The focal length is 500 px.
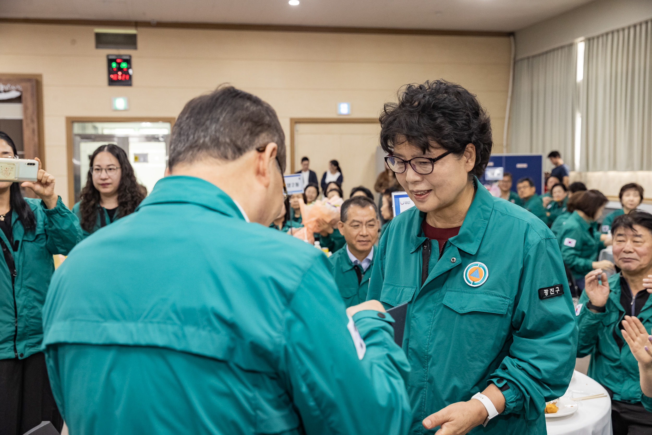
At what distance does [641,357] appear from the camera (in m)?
2.07

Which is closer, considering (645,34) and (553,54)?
(645,34)

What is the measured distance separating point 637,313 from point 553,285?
1.49 meters

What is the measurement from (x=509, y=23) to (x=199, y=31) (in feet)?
19.7

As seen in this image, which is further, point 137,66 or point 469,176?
point 137,66

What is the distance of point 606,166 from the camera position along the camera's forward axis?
27.9 ft

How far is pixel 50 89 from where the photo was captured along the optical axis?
9.08 m

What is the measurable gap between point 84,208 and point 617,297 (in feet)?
10.0

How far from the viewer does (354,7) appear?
8641 mm

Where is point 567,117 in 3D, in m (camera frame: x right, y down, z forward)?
(4.48, -1.85, 9.33)

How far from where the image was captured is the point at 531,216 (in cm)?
139

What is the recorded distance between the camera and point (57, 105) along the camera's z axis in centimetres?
913

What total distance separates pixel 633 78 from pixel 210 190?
910 centimetres

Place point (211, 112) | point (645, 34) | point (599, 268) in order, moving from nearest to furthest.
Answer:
point (211, 112) < point (599, 268) < point (645, 34)

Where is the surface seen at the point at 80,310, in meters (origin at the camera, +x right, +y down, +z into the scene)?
(-0.36, 0.14, 0.74)

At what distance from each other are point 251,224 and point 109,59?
9697 mm

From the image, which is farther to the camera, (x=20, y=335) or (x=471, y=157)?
(x=20, y=335)

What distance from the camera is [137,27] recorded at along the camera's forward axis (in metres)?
9.26

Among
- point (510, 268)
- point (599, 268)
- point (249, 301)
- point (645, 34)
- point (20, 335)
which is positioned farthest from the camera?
point (645, 34)

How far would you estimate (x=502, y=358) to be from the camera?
1372mm

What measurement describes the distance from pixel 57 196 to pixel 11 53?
26.7 ft

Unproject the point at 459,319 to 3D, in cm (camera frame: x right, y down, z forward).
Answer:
(36, 27, 134)

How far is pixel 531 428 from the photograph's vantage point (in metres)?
1.38
